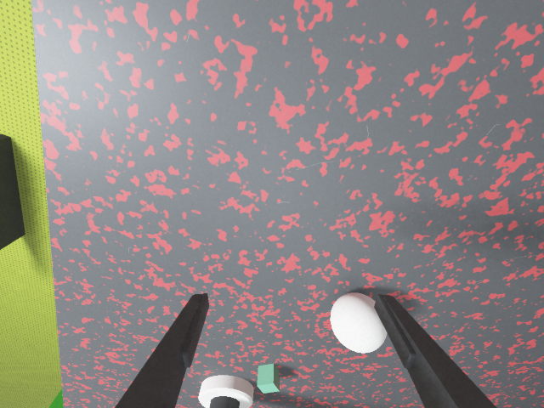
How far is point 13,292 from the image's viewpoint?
1.586 metres

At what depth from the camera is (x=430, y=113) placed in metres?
0.164

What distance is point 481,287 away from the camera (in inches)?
9.87

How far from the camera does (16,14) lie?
81.5 centimetres

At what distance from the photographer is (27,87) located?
93.2 cm

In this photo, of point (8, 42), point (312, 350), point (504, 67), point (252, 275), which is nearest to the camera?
point (504, 67)

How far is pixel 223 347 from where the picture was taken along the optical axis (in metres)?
0.324

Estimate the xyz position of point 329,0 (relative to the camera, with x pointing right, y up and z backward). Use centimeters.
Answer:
(3.4, 12.2, -13.4)

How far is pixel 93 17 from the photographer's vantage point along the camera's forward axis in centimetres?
14.1

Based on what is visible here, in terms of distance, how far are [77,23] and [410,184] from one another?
0.266 meters

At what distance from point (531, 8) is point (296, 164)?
0.549ft

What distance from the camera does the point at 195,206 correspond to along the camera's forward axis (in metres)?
0.208

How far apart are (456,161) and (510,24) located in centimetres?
8.7

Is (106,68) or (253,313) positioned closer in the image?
(106,68)

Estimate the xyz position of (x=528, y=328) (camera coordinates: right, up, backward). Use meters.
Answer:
(0.325, -0.158, -0.285)

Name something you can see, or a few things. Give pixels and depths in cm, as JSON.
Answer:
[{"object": "ball", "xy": [357, 323], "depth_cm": 21.6}, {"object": "cube", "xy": [268, 378], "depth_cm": 32.7}]

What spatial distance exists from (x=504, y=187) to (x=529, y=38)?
109mm
